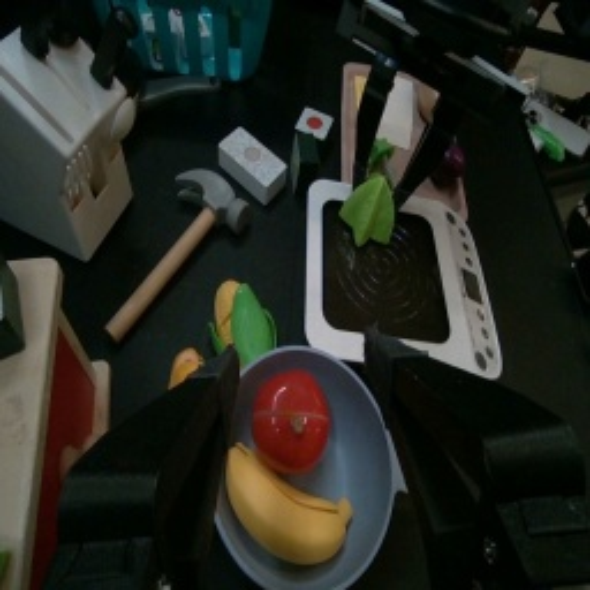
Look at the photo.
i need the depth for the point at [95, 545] 7 cm
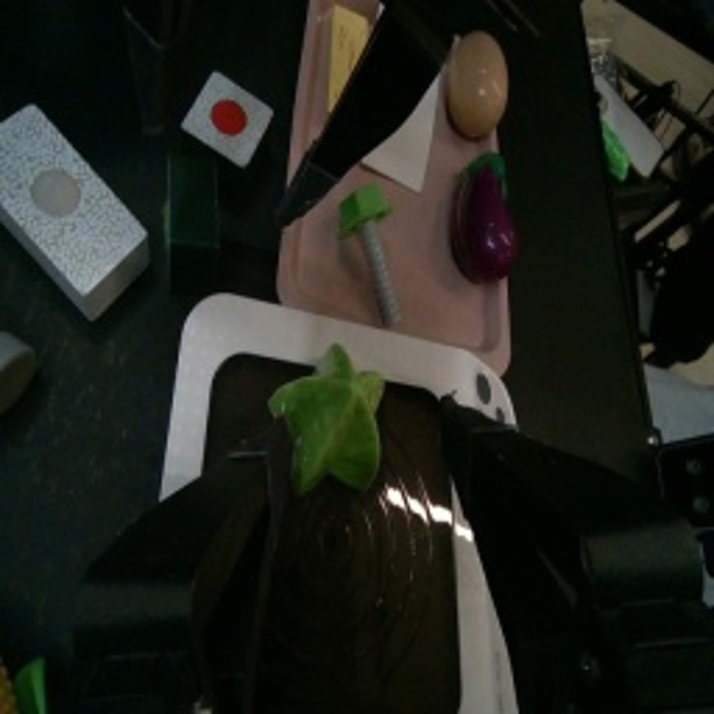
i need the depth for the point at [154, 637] 7 cm
